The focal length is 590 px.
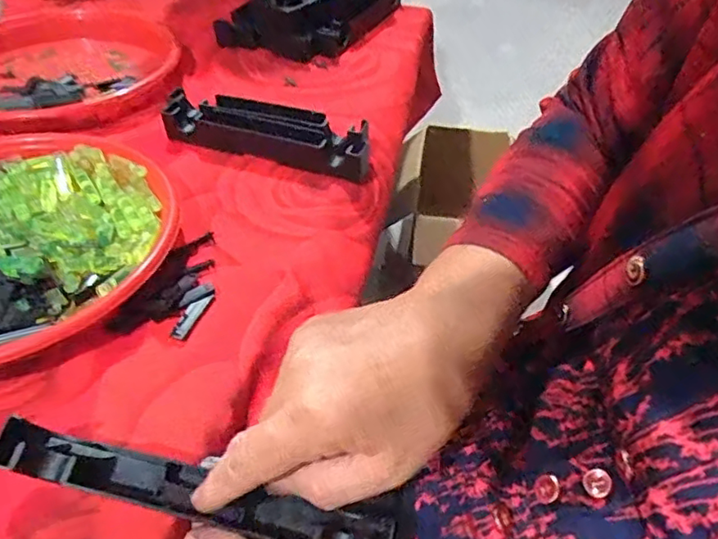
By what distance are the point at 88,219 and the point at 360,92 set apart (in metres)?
0.324

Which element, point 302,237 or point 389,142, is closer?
point 302,237

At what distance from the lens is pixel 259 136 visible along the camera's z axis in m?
0.513

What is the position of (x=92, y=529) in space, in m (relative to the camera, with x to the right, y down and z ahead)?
(-0.134, 0.131, 0.296)

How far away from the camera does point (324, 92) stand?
631 mm

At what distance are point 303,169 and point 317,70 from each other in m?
0.215

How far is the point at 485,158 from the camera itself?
50.05 inches

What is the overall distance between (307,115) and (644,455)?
1.354ft

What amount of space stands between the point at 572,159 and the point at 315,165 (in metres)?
0.241

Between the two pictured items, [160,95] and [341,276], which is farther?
[160,95]

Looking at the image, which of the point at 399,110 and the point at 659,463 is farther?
the point at 399,110

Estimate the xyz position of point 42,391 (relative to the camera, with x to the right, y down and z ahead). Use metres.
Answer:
(-0.191, 0.073, 0.354)

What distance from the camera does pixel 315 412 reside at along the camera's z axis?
0.765 ft

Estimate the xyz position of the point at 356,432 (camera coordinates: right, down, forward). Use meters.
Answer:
(-0.001, 0.065, 0.236)

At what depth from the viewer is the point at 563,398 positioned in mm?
285

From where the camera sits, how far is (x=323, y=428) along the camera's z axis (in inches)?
9.16

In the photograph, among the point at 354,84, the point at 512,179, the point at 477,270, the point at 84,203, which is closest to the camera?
the point at 477,270

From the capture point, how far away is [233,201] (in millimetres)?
493

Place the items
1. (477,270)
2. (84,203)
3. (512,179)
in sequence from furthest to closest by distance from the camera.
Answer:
(84,203) → (512,179) → (477,270)

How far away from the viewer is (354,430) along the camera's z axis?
0.772ft

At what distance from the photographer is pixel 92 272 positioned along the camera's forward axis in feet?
1.308

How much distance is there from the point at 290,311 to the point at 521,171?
17.8 centimetres

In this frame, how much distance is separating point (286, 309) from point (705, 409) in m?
0.264
